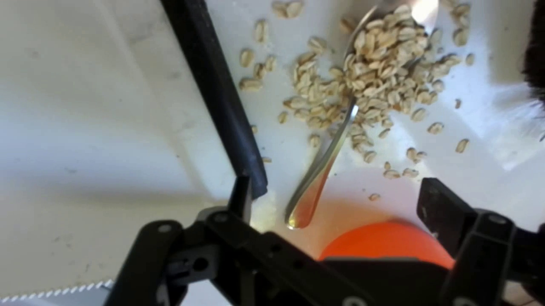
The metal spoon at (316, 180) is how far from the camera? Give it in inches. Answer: Roughly 8.1in.
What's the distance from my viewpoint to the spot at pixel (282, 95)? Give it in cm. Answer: Roughly 17.2cm.
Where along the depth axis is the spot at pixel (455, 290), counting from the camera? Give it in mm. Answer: Roughly 73mm.
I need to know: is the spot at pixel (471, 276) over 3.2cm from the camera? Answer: Yes.
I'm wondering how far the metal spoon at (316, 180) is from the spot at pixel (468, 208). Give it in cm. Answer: Roughly 9.5cm.
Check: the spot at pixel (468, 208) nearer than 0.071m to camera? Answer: No.
